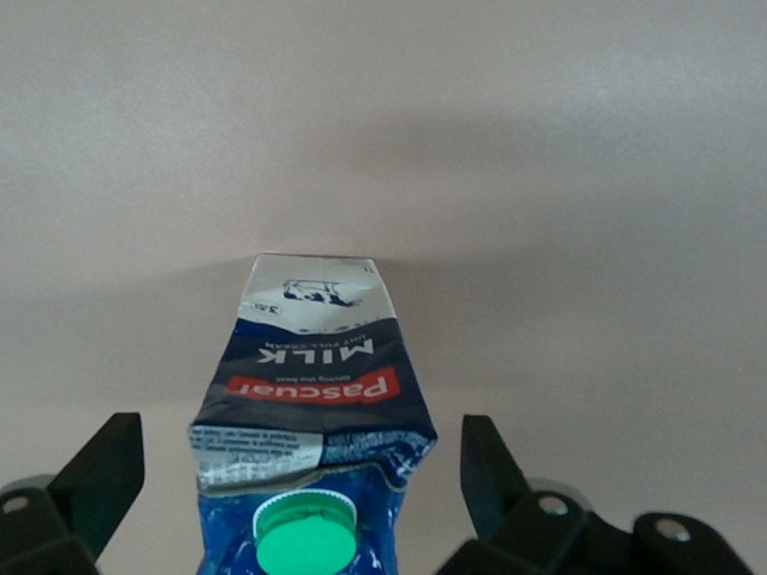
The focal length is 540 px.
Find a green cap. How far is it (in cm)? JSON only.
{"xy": [310, 540], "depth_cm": 15.5}
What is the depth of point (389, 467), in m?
0.155
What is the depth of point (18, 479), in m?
0.358
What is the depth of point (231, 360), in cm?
19.2
